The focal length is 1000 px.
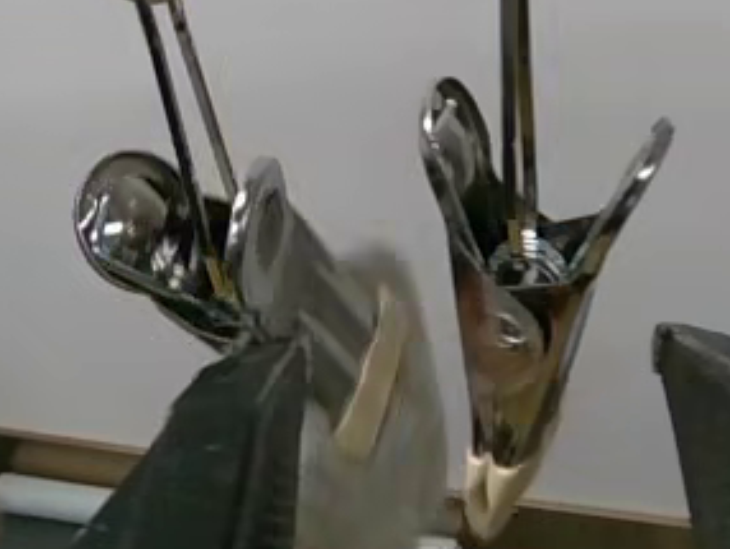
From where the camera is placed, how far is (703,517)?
9.5 cm

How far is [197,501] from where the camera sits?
7.2cm

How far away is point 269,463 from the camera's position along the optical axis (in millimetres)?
80

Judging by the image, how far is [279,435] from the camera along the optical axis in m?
0.09
